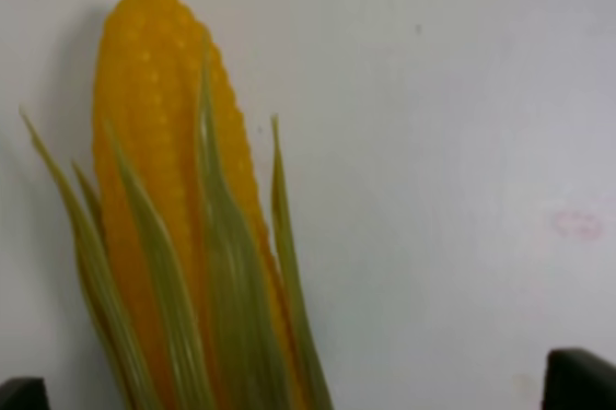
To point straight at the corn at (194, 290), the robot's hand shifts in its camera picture up.
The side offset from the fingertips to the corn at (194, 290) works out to 1.9 cm left.
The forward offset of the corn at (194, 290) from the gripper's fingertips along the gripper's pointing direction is 2.0 cm.
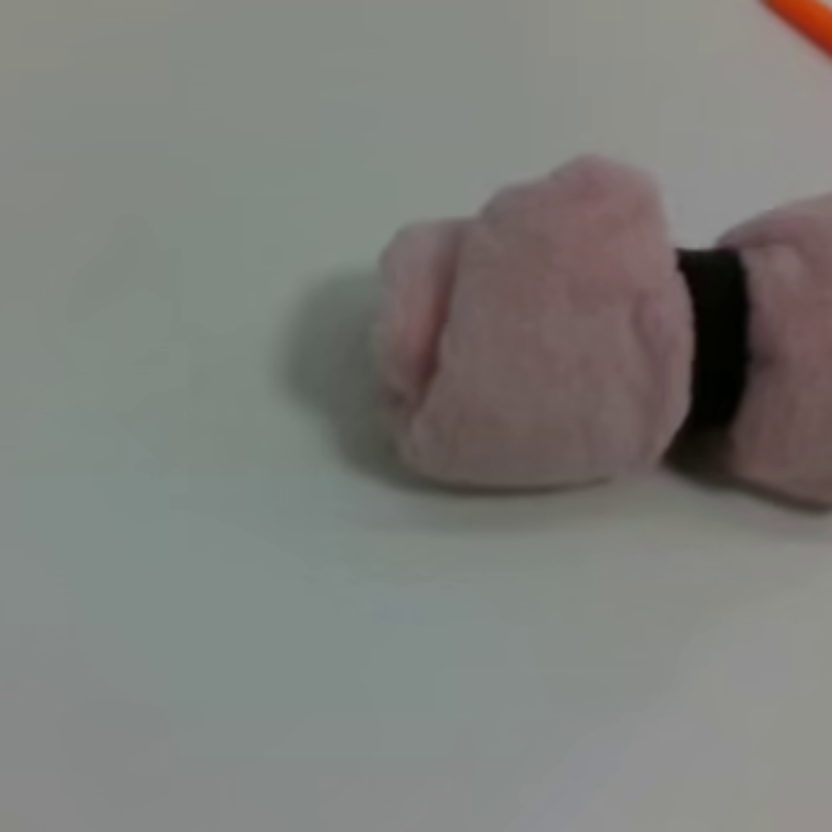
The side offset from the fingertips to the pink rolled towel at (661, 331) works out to 10.0 cm right.
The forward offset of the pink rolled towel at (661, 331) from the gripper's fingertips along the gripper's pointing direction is 32.2 cm.
